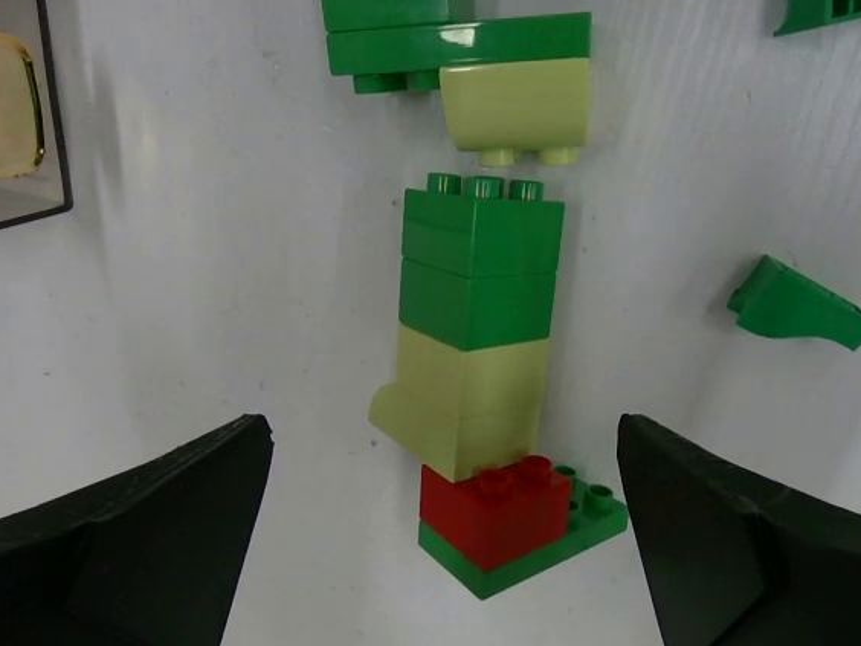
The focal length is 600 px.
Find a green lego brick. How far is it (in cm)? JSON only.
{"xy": [782, 304], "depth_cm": 16.4}
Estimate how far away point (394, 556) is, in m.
0.256
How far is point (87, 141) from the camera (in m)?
0.203
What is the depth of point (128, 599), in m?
0.090
